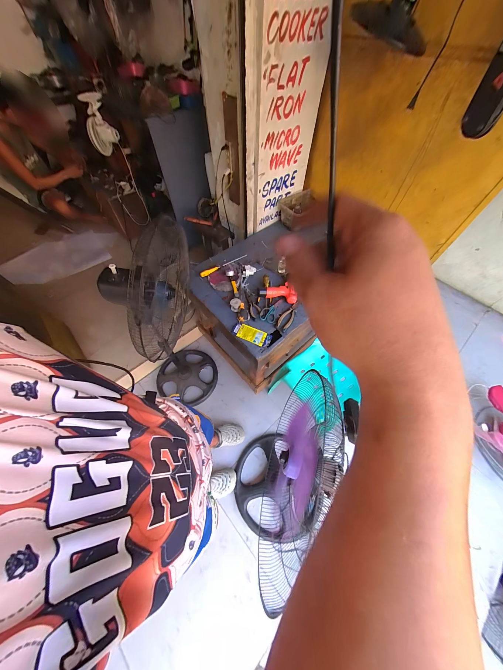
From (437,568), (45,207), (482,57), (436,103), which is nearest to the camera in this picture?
(437,568)

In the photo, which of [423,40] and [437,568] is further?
[423,40]

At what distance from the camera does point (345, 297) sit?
11.6 cm

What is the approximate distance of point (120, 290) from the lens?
718mm

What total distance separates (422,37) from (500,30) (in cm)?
21.0

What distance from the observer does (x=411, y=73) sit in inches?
32.22

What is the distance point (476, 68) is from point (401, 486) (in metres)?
1.39

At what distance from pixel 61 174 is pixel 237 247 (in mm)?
1919

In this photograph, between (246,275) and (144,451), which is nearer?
(144,451)

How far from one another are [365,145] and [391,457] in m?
1.53

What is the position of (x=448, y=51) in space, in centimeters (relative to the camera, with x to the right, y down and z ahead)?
(69.1, -99.9, 74.4)

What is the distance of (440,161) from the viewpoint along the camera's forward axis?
0.96 m

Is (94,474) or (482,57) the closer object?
(94,474)

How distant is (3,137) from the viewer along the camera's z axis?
163.7 centimetres

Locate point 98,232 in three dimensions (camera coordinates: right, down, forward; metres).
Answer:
(-1.608, -1.070, 2.216)

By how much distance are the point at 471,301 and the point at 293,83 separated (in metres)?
2.23

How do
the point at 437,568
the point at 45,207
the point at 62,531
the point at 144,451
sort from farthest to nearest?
the point at 45,207 → the point at 144,451 → the point at 62,531 → the point at 437,568

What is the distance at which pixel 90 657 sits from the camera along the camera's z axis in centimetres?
14.2

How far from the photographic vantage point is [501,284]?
68.05 inches

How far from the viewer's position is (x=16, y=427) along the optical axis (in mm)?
160

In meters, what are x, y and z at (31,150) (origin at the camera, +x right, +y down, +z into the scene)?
(-1.833, -1.541, 1.763)

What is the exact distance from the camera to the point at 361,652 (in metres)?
0.09

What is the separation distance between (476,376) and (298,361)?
1.49 meters
